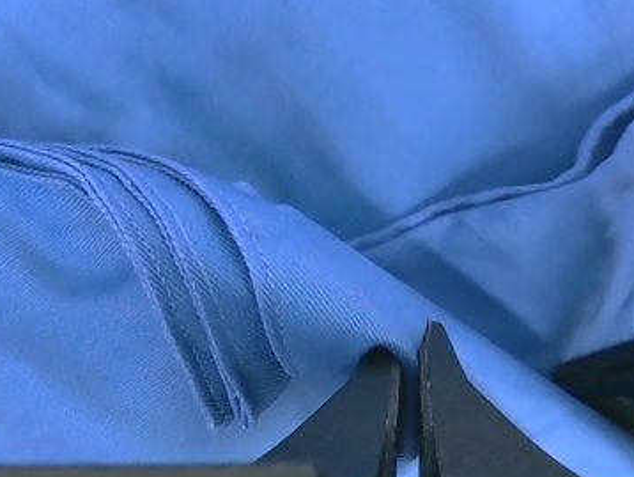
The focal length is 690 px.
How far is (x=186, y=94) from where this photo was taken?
0.606ft

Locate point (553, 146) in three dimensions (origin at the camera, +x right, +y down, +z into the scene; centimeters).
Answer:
(7.6, -3.0, 21.4)

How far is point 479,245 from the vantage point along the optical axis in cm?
21.2

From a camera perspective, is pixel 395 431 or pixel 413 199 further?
pixel 413 199

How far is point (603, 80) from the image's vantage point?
213 mm

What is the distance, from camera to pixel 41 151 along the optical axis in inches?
6.20

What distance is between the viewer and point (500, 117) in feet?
0.676

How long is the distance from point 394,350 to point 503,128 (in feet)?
0.356

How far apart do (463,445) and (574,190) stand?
6.20 inches

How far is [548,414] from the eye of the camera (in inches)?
7.21

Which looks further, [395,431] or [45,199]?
[45,199]

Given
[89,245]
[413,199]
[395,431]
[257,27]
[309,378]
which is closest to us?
[395,431]

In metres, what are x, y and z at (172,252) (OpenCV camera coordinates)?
(-0.029, 0.003, 0.145)

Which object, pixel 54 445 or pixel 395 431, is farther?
pixel 54 445

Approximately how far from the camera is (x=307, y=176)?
19.8 cm

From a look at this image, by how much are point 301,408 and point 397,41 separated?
4.19 inches

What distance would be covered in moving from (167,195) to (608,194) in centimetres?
14.7

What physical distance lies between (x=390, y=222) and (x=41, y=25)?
10.3 cm

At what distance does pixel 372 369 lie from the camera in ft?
0.372

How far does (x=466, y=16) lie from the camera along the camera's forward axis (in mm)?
197

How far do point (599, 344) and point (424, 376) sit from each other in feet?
0.460

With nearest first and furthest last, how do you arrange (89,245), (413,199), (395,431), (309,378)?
(395,431)
(309,378)
(89,245)
(413,199)

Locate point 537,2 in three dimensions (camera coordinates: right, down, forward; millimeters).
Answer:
(66, -71, 200)
